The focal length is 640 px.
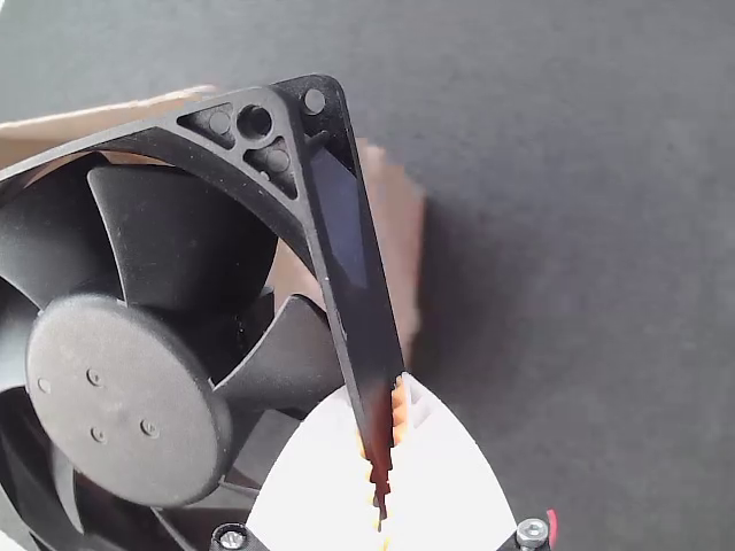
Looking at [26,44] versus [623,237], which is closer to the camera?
[623,237]

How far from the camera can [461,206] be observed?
1.197 ft

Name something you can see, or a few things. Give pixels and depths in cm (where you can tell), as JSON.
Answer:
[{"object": "mat", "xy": [574, 171], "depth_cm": 34.6}, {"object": "fan", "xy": [151, 344]}, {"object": "box", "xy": [391, 231]}]

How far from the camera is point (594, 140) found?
0.343m

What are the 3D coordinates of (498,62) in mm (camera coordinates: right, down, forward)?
(76, -142, 366)

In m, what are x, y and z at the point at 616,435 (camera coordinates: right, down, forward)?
(0.133, 0.082, 0.321)

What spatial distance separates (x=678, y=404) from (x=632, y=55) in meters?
0.213

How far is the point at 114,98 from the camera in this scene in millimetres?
467

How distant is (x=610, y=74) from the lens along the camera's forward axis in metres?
0.343

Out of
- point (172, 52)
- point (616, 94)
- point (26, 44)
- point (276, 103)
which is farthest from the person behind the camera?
point (26, 44)

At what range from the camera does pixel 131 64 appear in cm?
46.5

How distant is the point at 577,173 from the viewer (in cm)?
34.5

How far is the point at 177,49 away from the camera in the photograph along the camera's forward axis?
1.475ft

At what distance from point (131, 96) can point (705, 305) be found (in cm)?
44.5

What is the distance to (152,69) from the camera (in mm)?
456

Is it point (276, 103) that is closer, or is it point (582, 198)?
point (276, 103)

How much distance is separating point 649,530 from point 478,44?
0.316m
